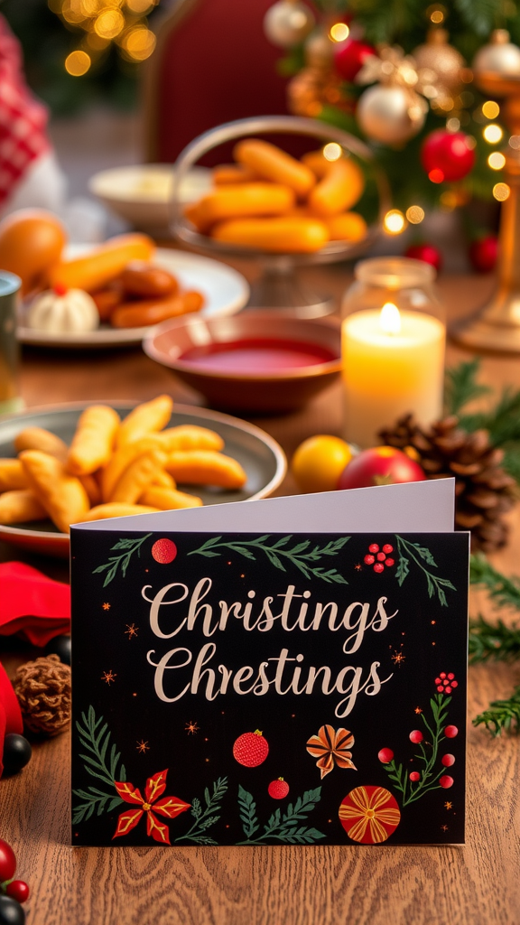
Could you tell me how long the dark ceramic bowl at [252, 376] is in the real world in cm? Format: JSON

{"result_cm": 15.2}

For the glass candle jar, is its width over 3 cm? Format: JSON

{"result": true}

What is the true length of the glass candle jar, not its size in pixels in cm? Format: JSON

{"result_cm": 13.4}

